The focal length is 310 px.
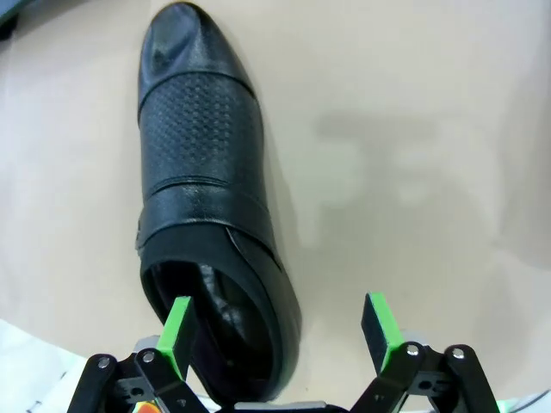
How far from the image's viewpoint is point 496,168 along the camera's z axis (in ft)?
0.610

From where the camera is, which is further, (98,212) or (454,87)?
(98,212)

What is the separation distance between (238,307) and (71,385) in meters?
0.501

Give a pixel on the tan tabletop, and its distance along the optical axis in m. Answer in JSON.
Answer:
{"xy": [413, 130], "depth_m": 0.195}

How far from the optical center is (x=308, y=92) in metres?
0.204

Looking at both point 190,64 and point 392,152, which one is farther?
point 392,152

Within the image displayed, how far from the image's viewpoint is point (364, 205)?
21.2cm

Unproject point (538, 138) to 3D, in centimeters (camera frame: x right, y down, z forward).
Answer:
(20.0, -5.7, 17.2)

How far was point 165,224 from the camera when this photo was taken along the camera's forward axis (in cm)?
15.1

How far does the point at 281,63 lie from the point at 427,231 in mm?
158

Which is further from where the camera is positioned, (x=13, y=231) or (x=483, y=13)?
(x=13, y=231)

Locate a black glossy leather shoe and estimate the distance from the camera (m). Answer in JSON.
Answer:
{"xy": [202, 189], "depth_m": 0.156}

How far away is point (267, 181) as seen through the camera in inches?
8.76

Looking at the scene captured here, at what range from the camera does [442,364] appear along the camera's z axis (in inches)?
3.39

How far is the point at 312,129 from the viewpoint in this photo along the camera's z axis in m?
0.209

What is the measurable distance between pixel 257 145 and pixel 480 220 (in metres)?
0.169

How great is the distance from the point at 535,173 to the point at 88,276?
0.417 meters

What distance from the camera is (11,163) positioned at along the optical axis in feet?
0.915

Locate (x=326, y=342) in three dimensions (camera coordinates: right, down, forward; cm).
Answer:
(4.2, 10.6, 23.9)
